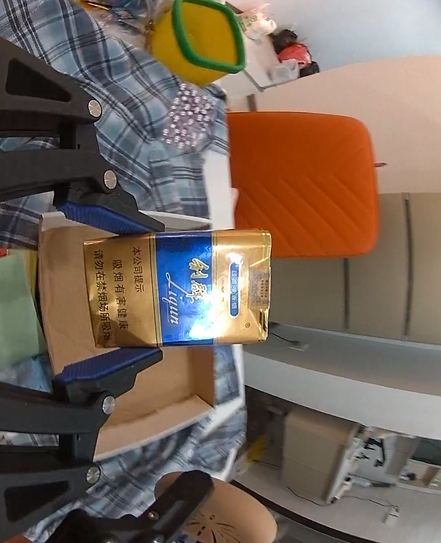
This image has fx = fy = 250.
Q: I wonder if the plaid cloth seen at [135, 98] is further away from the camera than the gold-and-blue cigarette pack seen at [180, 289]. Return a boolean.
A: True
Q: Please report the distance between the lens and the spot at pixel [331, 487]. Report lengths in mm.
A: 975 millimetres, roughly.
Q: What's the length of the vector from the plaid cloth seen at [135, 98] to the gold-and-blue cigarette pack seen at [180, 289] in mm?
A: Somewhere around 233 millimetres.
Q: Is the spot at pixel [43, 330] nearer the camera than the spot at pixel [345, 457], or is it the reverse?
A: The spot at pixel [43, 330] is closer.
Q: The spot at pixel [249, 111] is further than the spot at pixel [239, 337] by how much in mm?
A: 1430 millimetres.
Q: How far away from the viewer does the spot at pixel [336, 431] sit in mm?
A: Approximately 991 millimetres.
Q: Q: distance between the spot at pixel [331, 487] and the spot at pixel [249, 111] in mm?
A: Just about 2550 millimetres.
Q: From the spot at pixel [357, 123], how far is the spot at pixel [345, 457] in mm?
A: 1425 millimetres or so.
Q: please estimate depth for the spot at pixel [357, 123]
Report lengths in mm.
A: Maybe 435 millimetres.
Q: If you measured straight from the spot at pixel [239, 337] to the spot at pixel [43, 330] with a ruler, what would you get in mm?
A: That's roughly 175 millimetres.
